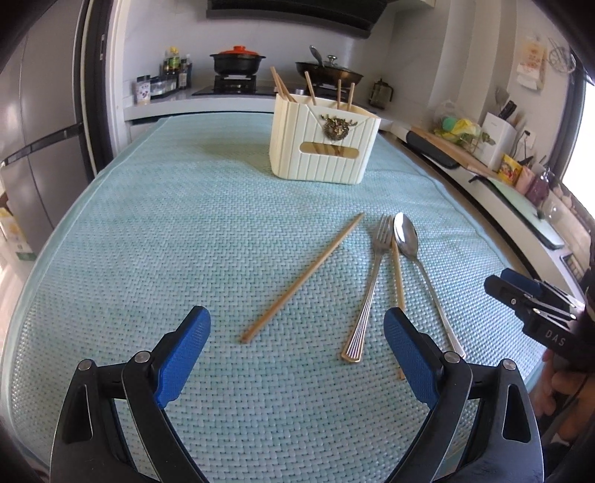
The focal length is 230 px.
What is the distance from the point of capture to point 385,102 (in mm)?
1055

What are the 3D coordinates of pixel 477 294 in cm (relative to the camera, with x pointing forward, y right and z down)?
(23.0, 24.1, 6.4)

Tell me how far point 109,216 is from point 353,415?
0.35 metres

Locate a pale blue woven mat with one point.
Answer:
[167,223]

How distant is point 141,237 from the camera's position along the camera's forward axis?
8.55 inches

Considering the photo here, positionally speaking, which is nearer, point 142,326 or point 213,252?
point 142,326

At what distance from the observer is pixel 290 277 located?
0.700 ft

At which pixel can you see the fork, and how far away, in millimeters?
[370,286], 214 millimeters

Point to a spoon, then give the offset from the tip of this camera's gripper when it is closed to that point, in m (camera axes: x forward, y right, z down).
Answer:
(407, 238), offset (0.137, 0.142, -0.045)

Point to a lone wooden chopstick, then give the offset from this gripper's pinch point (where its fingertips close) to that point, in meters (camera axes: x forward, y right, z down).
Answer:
(303, 277), offset (0.079, 0.008, -0.006)

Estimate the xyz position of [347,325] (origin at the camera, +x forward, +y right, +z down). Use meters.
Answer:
(0.183, 0.044, 0.067)

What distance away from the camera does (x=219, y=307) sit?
0.584 ft

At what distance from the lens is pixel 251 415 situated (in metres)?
0.12

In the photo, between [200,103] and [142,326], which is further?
[200,103]

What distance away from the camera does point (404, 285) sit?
22.6cm

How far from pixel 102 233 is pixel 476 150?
123.7 cm

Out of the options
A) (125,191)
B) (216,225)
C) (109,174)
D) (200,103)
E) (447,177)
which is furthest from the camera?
(200,103)

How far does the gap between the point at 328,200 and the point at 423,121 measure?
0.92 metres

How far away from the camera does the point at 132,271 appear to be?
183mm

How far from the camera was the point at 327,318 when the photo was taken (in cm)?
18.7

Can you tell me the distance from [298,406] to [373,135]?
0.36 metres

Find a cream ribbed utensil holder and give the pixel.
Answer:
(324, 145)
